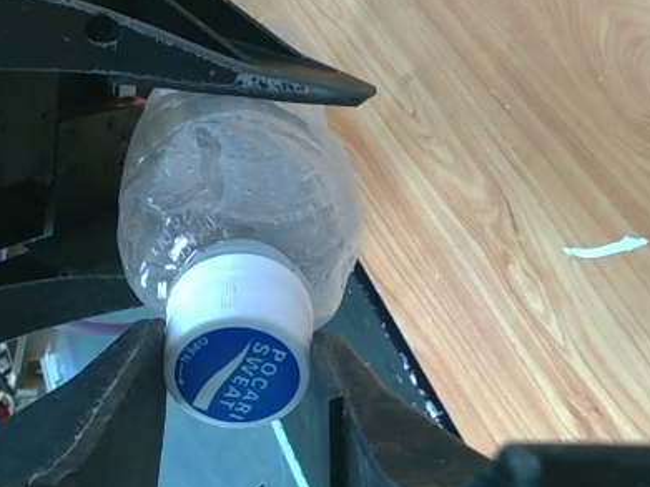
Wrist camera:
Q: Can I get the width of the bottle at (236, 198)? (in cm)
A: 6.0 cm.
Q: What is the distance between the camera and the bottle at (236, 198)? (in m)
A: 0.169 m.
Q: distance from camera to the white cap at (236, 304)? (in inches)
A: 5.2 in.
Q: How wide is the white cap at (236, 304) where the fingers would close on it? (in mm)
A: 27 mm.
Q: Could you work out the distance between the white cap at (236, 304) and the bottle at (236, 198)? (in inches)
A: 1.7 in.
